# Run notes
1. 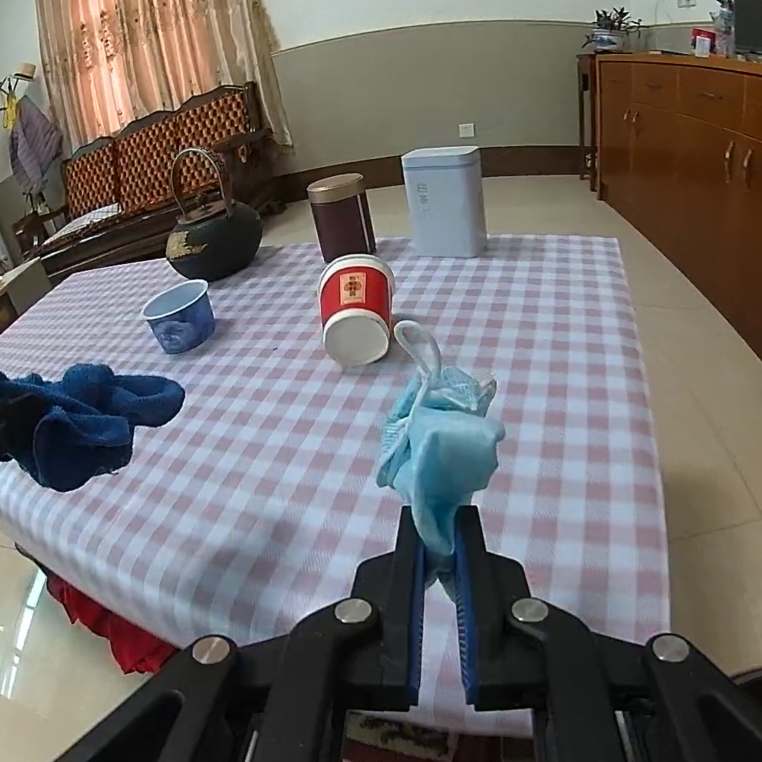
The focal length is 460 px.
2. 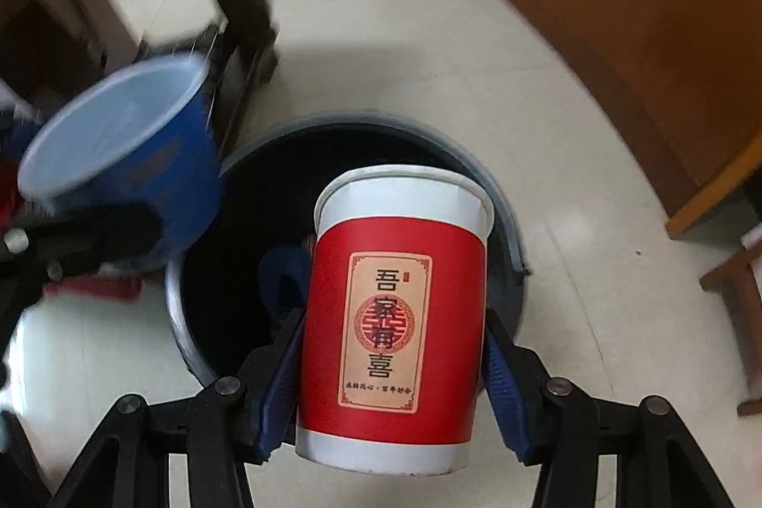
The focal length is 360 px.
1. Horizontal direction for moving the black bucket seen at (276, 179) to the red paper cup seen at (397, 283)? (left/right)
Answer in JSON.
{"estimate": "right"}
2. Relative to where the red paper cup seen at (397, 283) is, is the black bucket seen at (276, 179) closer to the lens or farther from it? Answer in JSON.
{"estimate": "farther"}
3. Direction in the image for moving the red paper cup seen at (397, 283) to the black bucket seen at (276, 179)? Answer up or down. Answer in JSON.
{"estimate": "up"}
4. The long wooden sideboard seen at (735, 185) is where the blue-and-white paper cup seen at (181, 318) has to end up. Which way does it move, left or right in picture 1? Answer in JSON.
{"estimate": "right"}
